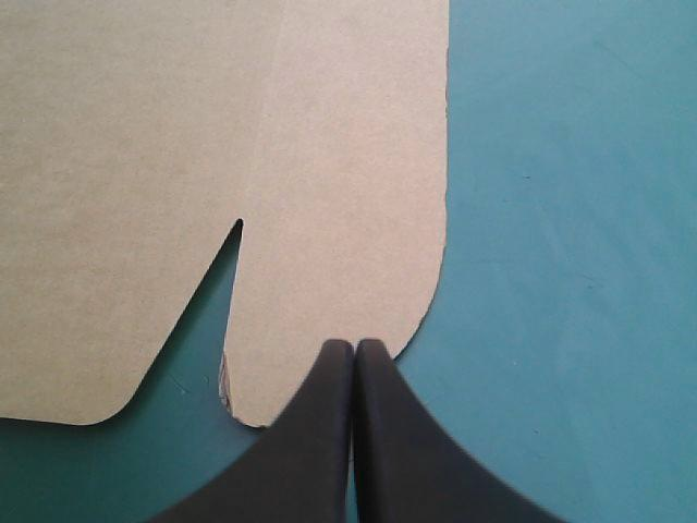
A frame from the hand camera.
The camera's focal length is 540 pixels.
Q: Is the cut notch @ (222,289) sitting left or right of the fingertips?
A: Left.
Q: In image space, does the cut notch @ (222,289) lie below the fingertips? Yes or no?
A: No.
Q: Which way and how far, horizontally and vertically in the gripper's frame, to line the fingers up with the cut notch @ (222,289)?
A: 0.059 m to the left, 0.038 m down.
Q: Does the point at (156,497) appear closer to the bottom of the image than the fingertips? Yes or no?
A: Yes.
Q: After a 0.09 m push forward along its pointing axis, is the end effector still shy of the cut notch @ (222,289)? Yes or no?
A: Yes.
